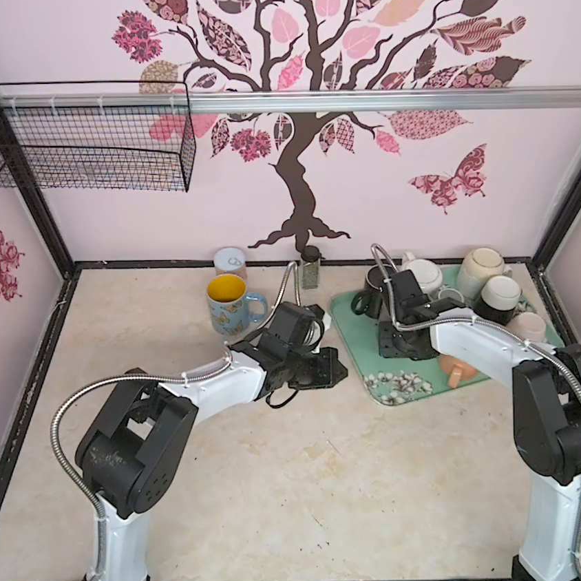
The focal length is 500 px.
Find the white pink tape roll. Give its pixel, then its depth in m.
(228, 260), 1.159 m
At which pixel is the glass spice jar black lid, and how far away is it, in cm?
(310, 255), 112.9 cm
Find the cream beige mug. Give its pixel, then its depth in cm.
(480, 263), 110.6 cm
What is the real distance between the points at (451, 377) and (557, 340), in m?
0.287
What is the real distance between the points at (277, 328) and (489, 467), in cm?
48.7
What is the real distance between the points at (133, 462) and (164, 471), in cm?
3.6
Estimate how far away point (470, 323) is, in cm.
67.1
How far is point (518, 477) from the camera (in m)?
0.900
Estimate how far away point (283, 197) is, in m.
1.137
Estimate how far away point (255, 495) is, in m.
0.882
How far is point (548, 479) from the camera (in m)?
0.565
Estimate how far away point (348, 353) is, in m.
1.054
